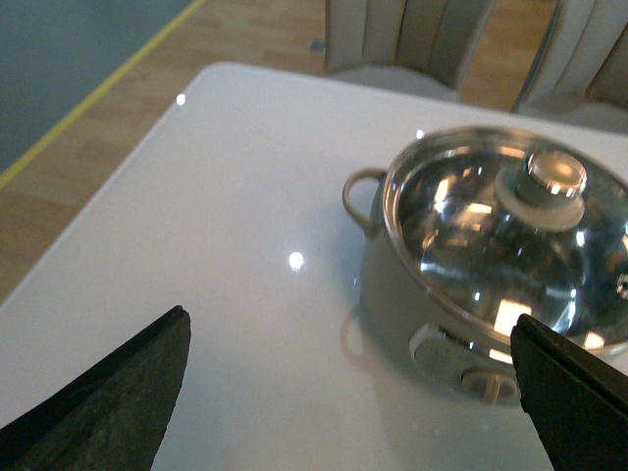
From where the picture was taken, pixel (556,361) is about 8.3 centimetres away.
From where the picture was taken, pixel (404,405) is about 36.8 centimetres away.
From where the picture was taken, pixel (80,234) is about 47.1 centimetres away.
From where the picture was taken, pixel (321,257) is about 45.8 centimetres away.
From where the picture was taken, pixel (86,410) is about 6.5 centimetres away.
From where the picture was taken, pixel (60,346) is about 39.1 centimetres away.
